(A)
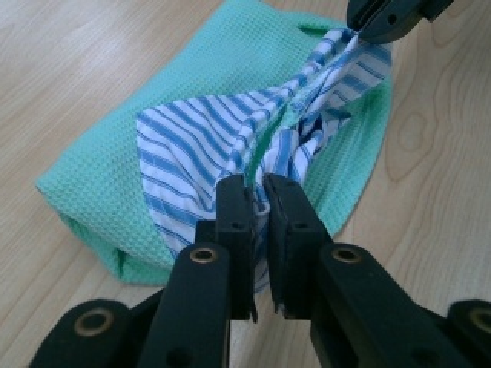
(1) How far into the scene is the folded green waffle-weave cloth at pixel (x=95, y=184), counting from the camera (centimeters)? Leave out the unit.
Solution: 13.3
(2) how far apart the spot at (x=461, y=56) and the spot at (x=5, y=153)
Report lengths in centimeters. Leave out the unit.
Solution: 26.6
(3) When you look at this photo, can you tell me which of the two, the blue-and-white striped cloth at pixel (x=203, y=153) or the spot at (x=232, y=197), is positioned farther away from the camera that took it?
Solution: blue-and-white striped cloth at pixel (x=203, y=153)
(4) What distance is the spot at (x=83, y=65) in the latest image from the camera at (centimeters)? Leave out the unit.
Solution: 21.0
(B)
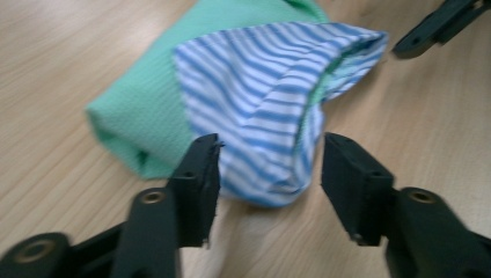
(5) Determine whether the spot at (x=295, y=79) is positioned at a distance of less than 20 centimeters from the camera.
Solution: Yep.
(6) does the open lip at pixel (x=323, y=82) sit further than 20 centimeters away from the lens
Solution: Nope.
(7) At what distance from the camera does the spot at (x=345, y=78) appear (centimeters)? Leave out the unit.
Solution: 15.2
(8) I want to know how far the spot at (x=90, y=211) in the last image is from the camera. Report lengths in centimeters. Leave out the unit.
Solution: 13.5
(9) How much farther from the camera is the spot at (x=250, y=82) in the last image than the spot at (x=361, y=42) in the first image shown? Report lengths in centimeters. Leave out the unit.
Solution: 2.8
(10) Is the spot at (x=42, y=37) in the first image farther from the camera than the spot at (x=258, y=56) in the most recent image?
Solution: Yep.
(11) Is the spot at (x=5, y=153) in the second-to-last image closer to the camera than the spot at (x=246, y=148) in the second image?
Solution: Nope.
